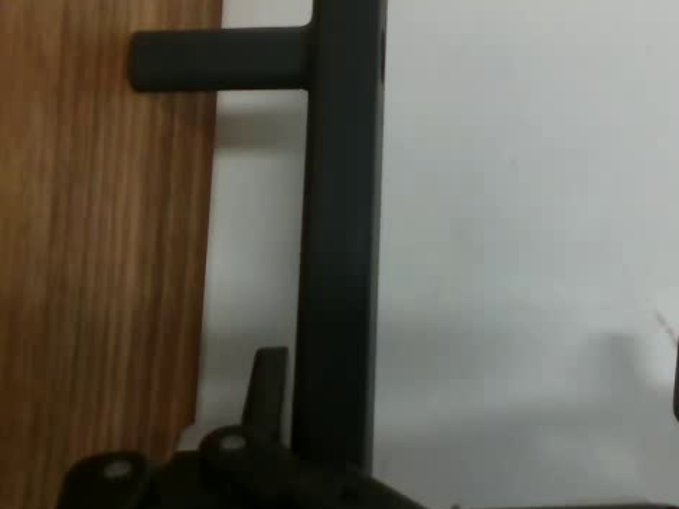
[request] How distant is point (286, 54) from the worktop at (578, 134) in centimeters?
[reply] 8.7
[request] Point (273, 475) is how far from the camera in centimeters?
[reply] 12.4
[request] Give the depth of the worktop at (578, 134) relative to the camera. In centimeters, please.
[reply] 22.8
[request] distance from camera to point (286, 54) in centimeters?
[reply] 18.3
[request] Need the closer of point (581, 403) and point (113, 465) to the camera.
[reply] point (113, 465)
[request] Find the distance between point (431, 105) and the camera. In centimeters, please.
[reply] 23.9
